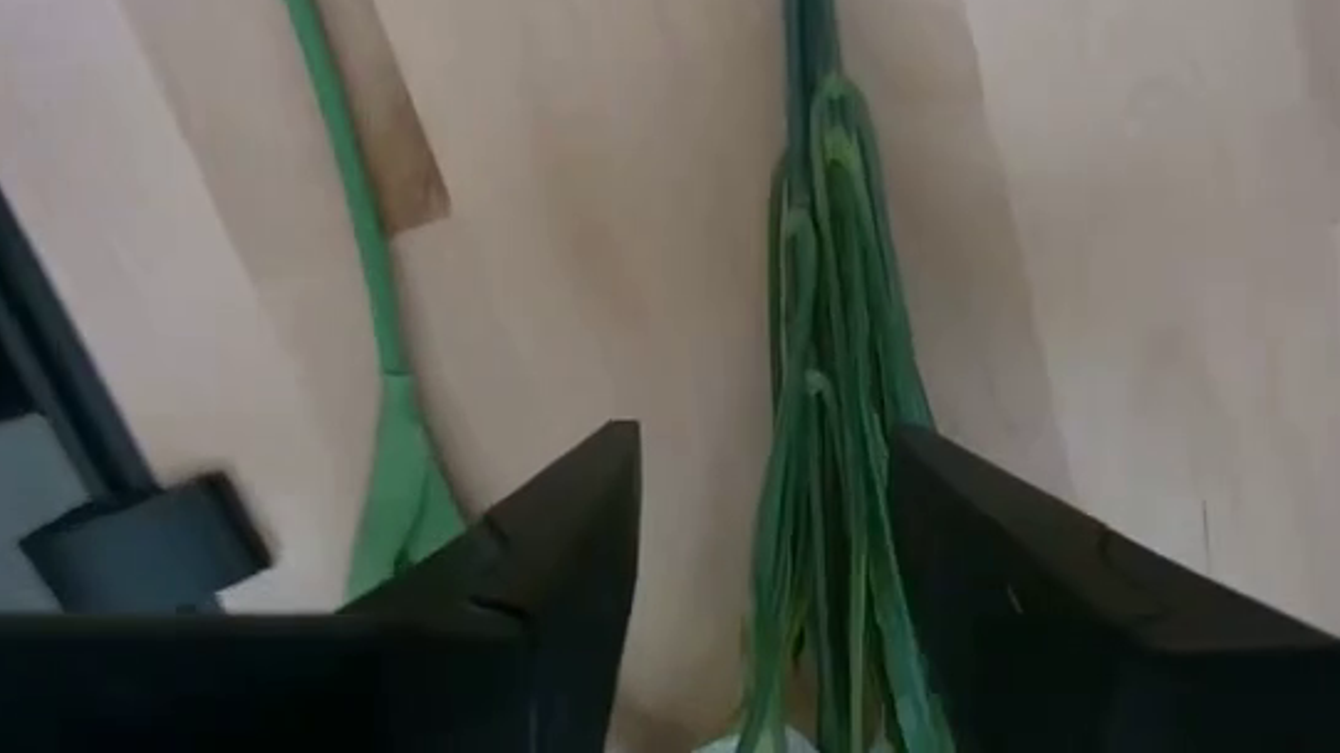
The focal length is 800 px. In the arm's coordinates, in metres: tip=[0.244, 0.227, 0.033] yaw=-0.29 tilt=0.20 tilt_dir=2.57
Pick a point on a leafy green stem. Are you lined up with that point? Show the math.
Leafy green stem: pixel (826, 335)
Going straight down, the gripper lands at: (788, 371)
Gap right in the image ≈ 0.007 m
Gap up in the image ≈ 0.006 m
Image right, in the arm's axes = (cos(yaw), sin(yaw)) = (cos(-0.29), sin(-0.29)) = (0.958, -0.286)
Image up, in the arm's axes = (-sin(yaw), cos(yaw)) = (0.286, 0.958)
Move = gap right × image right + gap up × image up = 0.007 × (0.958, -0.286) + 0.006 × (0.286, 0.958) = (0.008, 0.004) m
Target = tip + move = (0.244, 0.227) + (0.008, 0.004) = (0.252, 0.231) m
Length of the move = √(0.008² + 0.004²) = 0.009 m
Lined up (within 0.02 m)? 0.009 < 0.02, so yes
